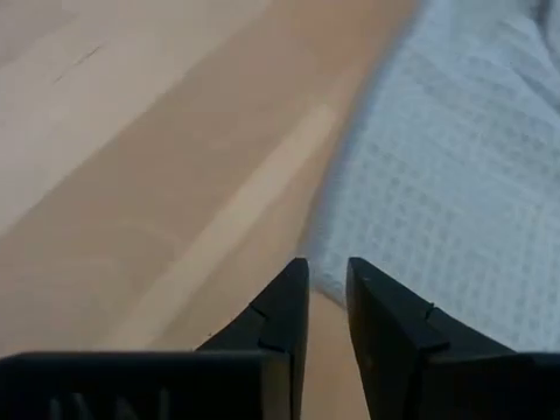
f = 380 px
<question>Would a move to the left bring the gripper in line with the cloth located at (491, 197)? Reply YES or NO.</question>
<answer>NO</answer>
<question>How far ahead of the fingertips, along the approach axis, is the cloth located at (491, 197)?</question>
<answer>61 millimeters</answer>
